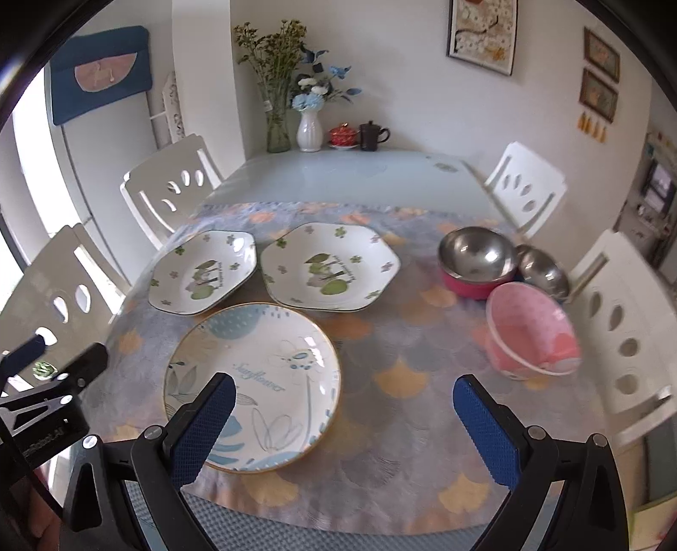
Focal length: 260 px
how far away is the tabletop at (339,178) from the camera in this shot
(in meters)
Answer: Depth: 0.686 meters.
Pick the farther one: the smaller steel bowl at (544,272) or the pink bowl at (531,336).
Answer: My answer is the smaller steel bowl.
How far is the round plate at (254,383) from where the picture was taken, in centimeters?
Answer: Depth: 25.7 centimeters.
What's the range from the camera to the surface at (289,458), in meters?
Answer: It's about 0.182 meters away.
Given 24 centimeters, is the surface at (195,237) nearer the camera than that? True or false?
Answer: False
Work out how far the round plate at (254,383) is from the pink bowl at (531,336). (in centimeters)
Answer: Around 36.3 centimeters.
